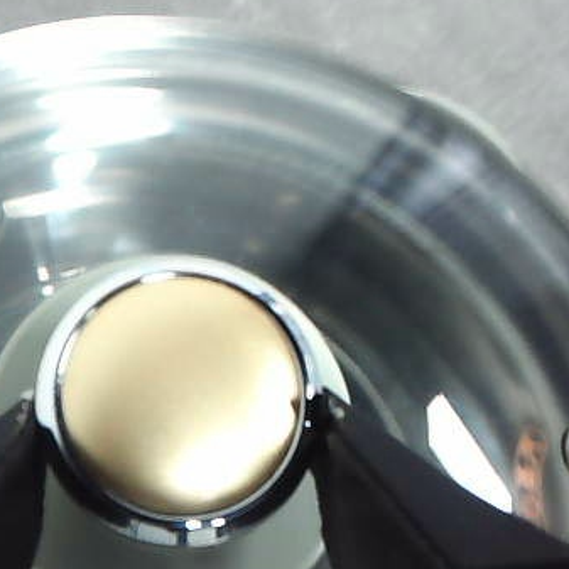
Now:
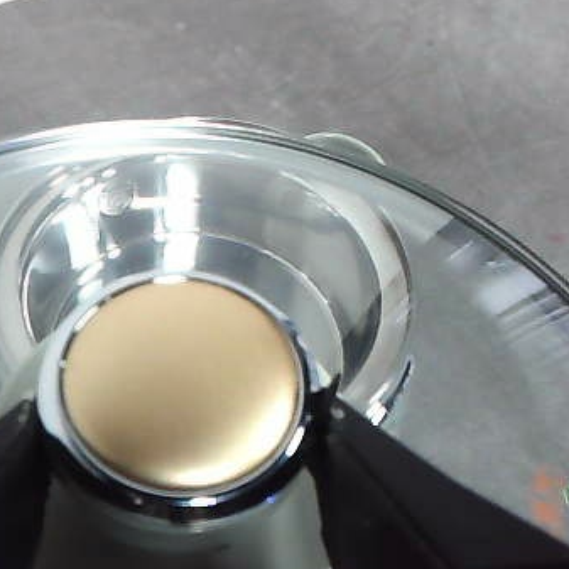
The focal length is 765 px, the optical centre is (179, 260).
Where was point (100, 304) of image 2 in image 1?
moved
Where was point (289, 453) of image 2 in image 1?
moved
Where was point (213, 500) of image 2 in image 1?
moved
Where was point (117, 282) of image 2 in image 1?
moved
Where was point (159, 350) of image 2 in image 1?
moved
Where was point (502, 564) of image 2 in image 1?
on the gripper
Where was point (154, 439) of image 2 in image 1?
moved
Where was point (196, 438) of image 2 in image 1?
moved
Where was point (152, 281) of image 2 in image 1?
moved
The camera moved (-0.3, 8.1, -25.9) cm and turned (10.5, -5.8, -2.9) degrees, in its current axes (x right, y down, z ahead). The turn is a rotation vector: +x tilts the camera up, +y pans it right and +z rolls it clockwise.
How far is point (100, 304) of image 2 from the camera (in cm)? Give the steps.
In image 1: it moved, so can't triangulate
Estimated depth: about 12.2 cm
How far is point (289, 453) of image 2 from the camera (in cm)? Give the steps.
In image 1: it moved, so can't triangulate
Estimated depth: about 10.7 cm
